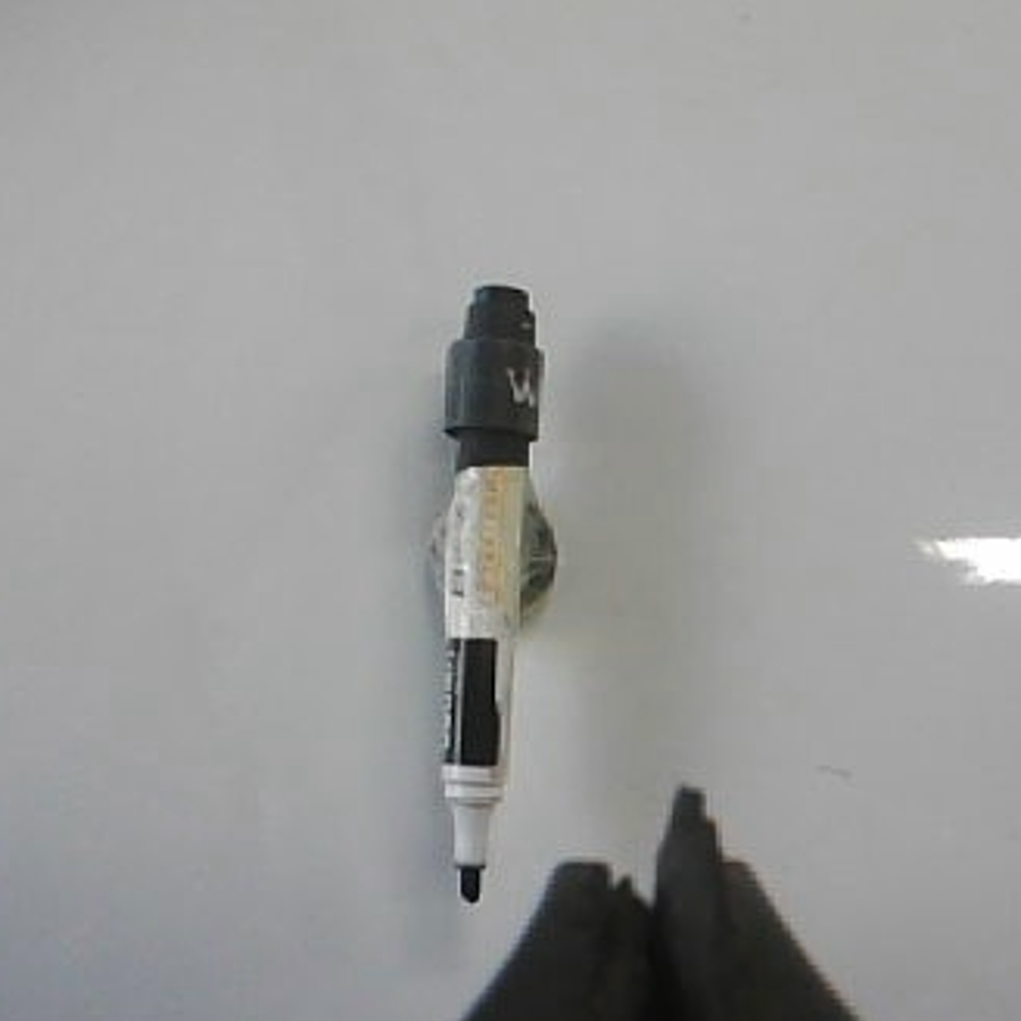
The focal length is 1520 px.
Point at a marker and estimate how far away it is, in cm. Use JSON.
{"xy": [493, 362], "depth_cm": 34.0}
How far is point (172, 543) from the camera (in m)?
0.371
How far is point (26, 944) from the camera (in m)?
0.365
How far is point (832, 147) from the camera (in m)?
0.371
